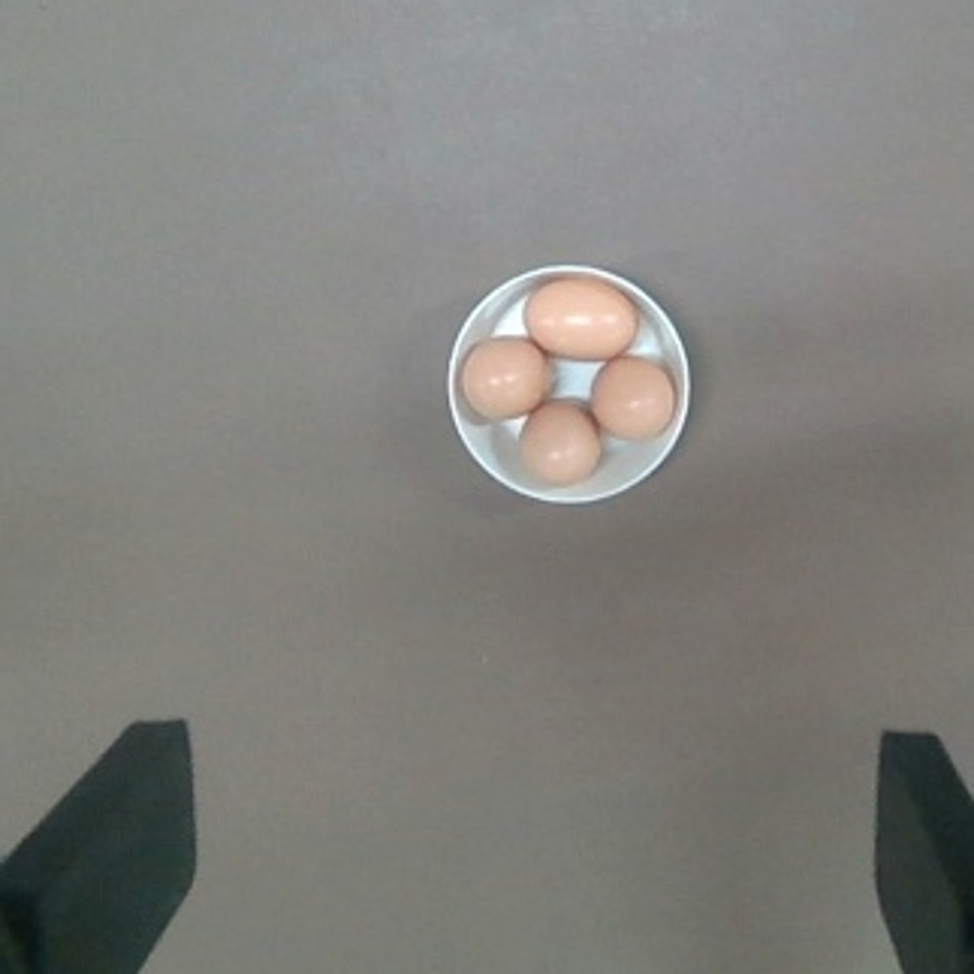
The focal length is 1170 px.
remaining stroke from the fingertips to the white bowl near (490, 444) = 42 centimeters.
the white bowl lateral offset from jaws = 5 centimeters to the left.
the topmost egg near (577, 318) vertical misalignment, end effector frame = 2 centimeters up.
